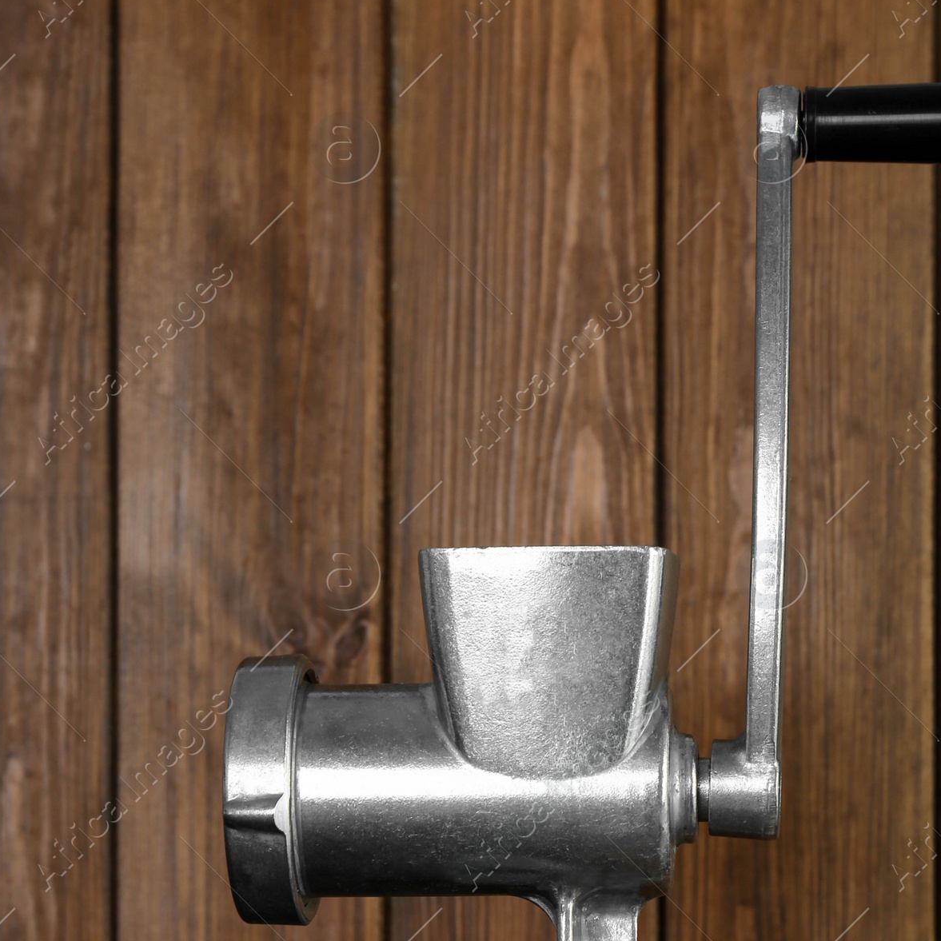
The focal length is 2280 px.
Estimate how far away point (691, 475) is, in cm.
77.8
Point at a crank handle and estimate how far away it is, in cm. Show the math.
Pixel: (853, 138)
Edges: (698, 806), (939, 86)
Size in the image = √((939 - 698)² + (806 - 86)²) = 759 px
Real size ≈ 19.9 cm
Distance from the camera = focal length · real size / size in the image = 2280 · 19.9 / 759 = 59.8 cm
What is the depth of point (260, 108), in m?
0.794
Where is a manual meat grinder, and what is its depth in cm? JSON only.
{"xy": [580, 779], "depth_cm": 58.2}
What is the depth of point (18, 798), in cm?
79.9
